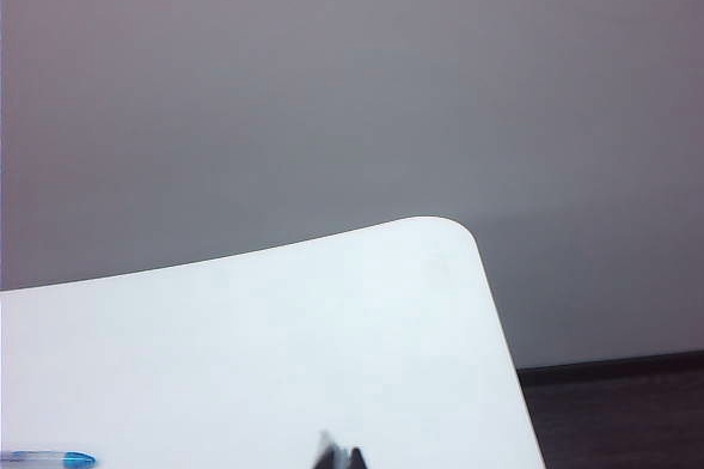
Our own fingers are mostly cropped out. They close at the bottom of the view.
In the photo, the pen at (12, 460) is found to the left of the gripper.
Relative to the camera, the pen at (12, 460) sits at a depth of 34.1 cm.
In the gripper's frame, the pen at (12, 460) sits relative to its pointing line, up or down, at 21.0 cm down.
